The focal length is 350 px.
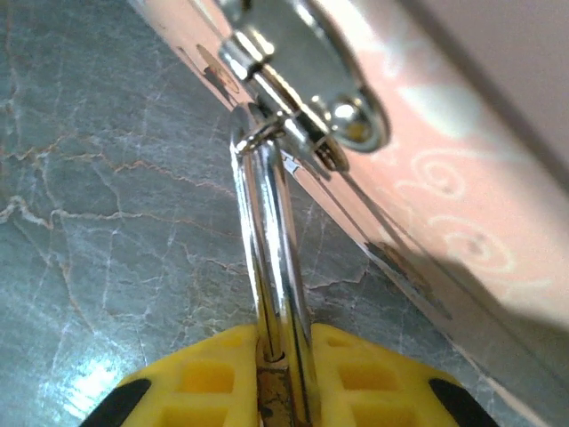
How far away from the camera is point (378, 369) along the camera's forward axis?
2.81 inches

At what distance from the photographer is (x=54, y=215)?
101 mm

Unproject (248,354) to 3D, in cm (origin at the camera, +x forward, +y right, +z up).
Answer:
(7.3, -0.8, -3.0)

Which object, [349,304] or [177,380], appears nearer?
[177,380]

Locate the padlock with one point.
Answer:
[276, 268]

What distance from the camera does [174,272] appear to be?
104 millimetres

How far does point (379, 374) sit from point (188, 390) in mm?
39

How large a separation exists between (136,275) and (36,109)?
5.7cm

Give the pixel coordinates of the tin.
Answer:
(462, 133)

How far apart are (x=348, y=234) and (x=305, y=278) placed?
19 mm

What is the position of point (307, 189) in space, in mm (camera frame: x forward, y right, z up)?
(105, 6, 6)

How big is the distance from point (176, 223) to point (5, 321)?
5.6cm

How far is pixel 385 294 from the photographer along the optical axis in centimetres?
11.0

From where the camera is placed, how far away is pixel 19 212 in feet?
0.33

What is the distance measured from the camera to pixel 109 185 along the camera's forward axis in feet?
0.34

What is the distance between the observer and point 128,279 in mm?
103

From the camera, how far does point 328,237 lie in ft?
0.36

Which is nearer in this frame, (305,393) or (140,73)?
(305,393)
